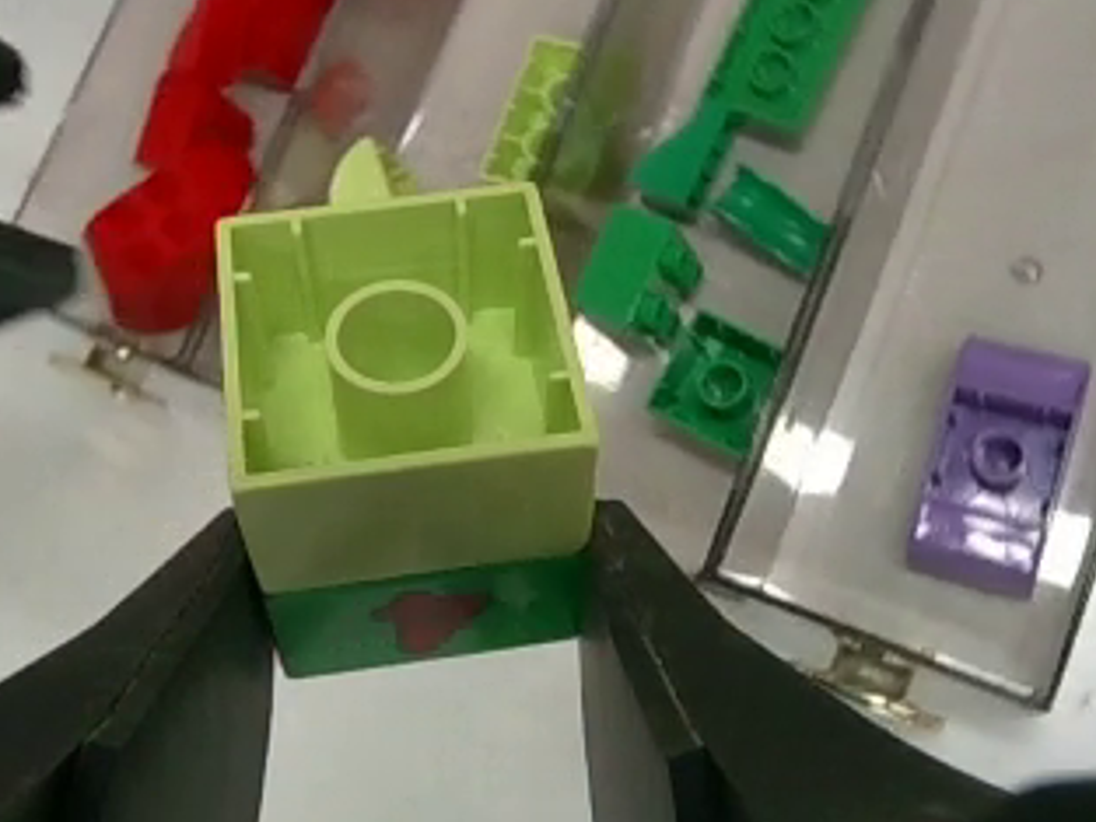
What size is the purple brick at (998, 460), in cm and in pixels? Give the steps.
Actual span: about 6.1 cm
Edge pixels: (965, 586), (1027, 352)
Apparent span = sqrt((1027 - 965)^2 + (586 - 352)^2) = 242 px
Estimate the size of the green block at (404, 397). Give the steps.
Actual span: about 3.8 cm
Edge pixels: (379, 205), (428, 572)
Apparent span = sqrt((428 - 379)^2 + (572 - 205)^2) = 370 px
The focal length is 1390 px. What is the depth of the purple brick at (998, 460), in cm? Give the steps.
Distance from the camera = focal length * actual span / apparent span = 1390 * 6.1 / 242 = 35.0 cm
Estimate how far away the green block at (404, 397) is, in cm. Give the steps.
Distance from the camera = focal length * actual span / apparent span = 1390 * 3.8 / 370 = 14.3 cm
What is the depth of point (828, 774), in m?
0.077
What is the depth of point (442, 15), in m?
0.449
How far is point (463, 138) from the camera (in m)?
0.443
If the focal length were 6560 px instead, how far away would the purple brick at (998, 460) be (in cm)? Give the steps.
Distance from the camera = focal length * actual span / apparent span = 6560 * 6.1 / 242 = 165.4 cm
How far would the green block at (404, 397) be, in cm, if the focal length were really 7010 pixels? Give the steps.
Distance from the camera = focal length * actual span / apparent span = 7010 * 3.8 / 370 = 72.0 cm
